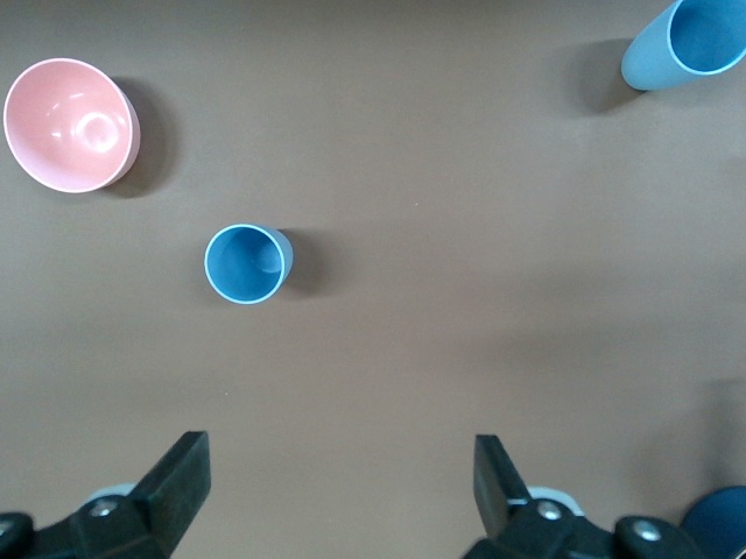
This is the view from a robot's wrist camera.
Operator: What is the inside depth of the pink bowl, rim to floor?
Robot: Around 4.5 cm.
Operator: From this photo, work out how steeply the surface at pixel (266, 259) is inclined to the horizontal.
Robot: Around 8°.
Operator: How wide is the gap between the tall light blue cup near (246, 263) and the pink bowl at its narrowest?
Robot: Around 12.5 cm.
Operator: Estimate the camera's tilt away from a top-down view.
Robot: Around 10°.
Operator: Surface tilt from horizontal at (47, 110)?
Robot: Around 46°.
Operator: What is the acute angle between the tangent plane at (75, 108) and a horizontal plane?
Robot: Around 19°.
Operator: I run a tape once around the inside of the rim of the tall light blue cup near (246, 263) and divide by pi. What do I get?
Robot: Around 7.2 cm.
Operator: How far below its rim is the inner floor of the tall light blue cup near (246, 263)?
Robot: Around 10.4 cm.
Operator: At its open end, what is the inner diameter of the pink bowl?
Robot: Around 12.9 cm.
